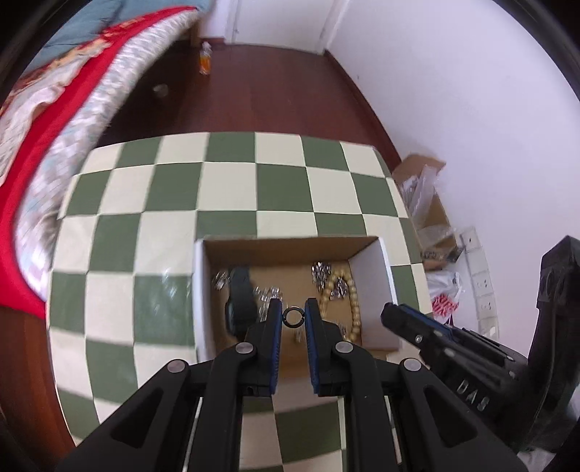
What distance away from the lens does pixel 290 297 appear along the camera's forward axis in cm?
24.4

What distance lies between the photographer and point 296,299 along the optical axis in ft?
0.801

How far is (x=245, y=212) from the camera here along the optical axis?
268mm

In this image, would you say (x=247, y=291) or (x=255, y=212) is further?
(x=255, y=212)

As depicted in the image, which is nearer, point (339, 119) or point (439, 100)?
point (439, 100)

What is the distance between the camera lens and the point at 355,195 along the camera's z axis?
1.059ft

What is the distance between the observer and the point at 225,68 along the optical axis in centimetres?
110.4

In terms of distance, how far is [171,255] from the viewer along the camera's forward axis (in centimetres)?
22.6

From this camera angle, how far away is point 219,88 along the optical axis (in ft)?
3.278

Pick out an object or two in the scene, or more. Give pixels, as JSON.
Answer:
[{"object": "small dark metal ring", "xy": [293, 317]}]

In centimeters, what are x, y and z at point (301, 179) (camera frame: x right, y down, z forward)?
(1.4, -9.6, 30.8)

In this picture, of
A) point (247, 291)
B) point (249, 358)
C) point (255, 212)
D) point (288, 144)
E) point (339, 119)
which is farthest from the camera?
point (339, 119)

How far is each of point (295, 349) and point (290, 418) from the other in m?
0.086

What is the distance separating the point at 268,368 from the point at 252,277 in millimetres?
178

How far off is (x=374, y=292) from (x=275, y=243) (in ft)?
0.391

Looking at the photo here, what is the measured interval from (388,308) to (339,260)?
12.5 centimetres

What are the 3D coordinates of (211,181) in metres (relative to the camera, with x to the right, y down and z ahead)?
(-0.105, -0.086, 0.272)

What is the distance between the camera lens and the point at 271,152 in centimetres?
31.4
